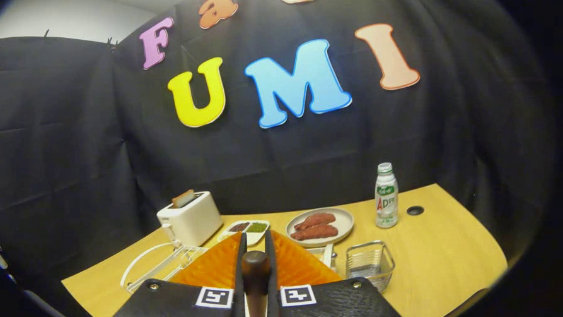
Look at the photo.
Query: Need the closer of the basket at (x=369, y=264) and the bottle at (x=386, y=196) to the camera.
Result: the basket
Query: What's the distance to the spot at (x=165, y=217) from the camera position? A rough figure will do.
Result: around 52cm
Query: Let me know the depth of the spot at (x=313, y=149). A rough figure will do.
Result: around 75cm
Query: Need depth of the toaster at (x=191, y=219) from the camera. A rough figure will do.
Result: around 57cm
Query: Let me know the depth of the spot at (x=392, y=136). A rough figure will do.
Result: around 67cm
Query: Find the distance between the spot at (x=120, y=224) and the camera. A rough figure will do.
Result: around 77cm
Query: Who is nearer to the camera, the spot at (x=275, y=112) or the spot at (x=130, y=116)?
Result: the spot at (x=275, y=112)
